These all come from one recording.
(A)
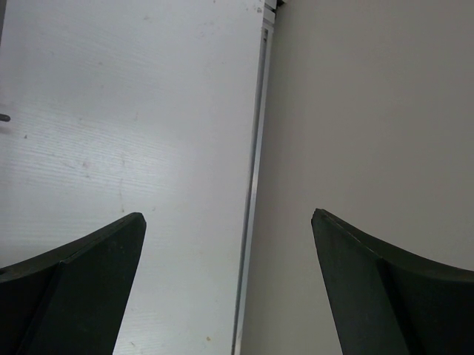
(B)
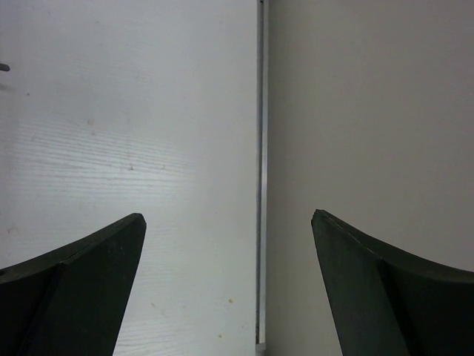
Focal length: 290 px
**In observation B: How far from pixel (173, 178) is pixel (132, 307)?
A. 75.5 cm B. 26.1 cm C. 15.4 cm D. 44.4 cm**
C

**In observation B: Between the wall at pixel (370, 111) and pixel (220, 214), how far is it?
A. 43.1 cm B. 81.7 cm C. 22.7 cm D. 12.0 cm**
C

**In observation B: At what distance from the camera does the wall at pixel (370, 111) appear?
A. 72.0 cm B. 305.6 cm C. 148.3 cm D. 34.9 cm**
D

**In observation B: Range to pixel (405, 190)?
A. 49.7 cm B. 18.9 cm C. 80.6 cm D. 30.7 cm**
D

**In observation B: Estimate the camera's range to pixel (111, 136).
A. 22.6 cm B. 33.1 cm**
B

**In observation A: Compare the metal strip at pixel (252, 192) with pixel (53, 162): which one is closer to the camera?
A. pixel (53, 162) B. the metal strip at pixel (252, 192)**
A

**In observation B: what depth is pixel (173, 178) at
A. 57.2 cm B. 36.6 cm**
B

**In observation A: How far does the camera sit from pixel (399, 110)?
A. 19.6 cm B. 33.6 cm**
B

